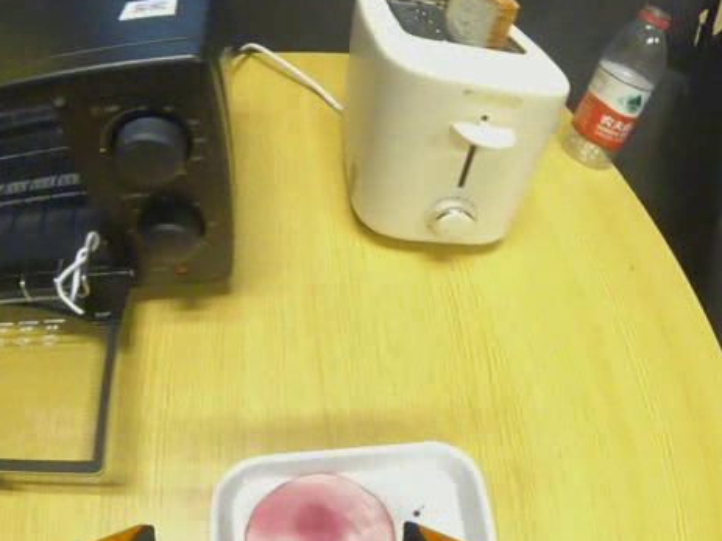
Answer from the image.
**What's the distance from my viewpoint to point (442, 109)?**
11.0 in

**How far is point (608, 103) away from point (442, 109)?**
12.8 in

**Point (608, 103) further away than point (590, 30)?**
No

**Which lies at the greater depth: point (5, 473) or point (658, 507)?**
Point (658, 507)

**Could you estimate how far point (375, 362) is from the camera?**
12.2 in

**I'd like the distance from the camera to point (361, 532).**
8.9 in

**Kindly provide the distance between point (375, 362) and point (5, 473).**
9.2 in

